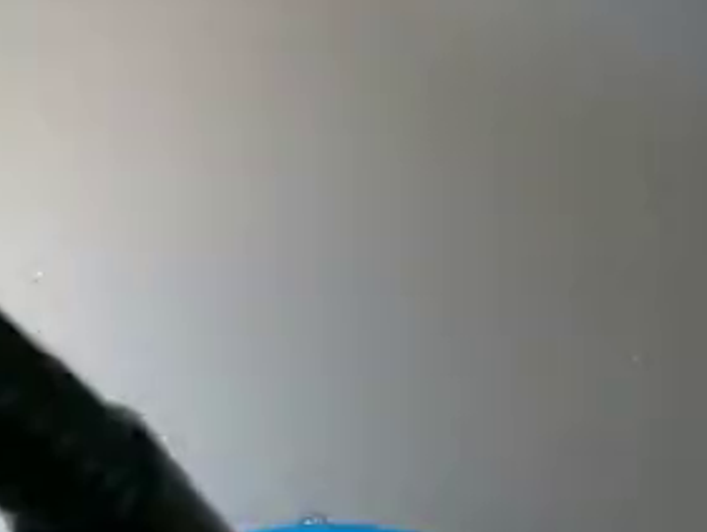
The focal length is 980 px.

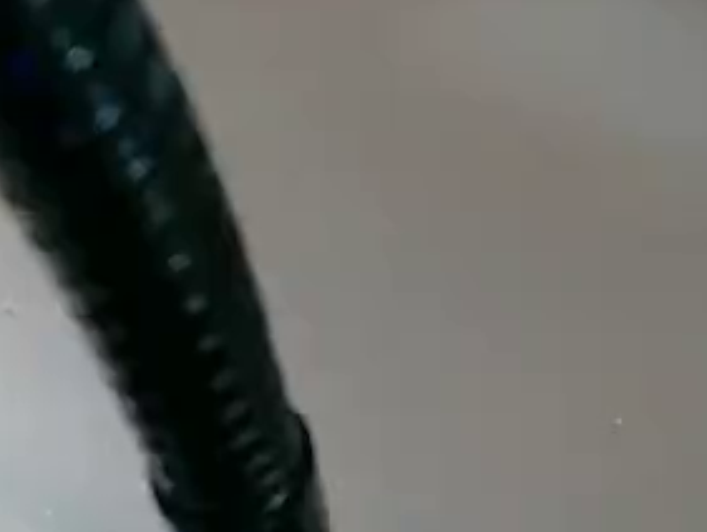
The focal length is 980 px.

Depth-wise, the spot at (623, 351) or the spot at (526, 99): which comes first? the spot at (623, 351)
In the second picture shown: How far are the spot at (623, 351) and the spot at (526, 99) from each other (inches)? 3.2 inches
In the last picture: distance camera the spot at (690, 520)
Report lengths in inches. 7.6 inches
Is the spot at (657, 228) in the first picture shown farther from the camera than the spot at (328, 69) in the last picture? no
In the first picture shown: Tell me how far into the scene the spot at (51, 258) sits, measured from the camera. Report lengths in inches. 10.4 inches
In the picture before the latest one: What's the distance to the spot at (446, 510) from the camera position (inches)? 8.0 inches
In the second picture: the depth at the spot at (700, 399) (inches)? 8.1 inches
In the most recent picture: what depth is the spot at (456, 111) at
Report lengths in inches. 10.5 inches
